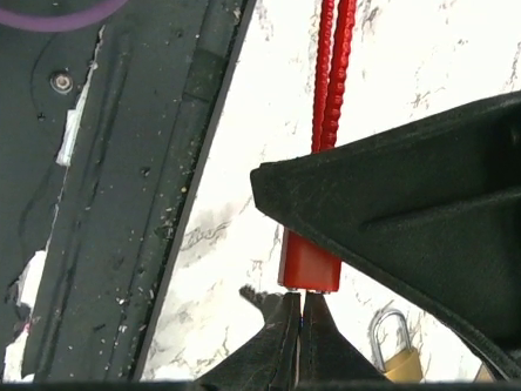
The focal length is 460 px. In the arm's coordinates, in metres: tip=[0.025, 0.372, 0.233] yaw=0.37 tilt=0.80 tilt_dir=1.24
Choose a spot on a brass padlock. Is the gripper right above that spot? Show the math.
Brass padlock: at (403, 368)
Where the gripper would land: (141, 194)
Offset right in the picture ≈ 0.253 m
Offset up in the picture ≈ -0.224 m
Picture right, in the arm's axes = (cos(yaw), sin(yaw)) = (cos(0.37), sin(0.37)) = (0.932, 0.362)
Picture up, in the arm's axes = (-sin(yaw), cos(yaw)) = (-0.362, 0.932)
Move = offset right × picture right + offset up × picture up = 0.253 × (0.932, 0.362) + (-0.224) × (-0.362, 0.932) = (0.317, -0.117) m
Goal = tip + move = (0.025, 0.372) + (0.317, -0.117) = (0.342, 0.255) m
Length of the move = √(0.317² + (-0.117)²) = 0.338 m
Lined up (within 0.02 m)? 0.338 ≥ 0.02, so no
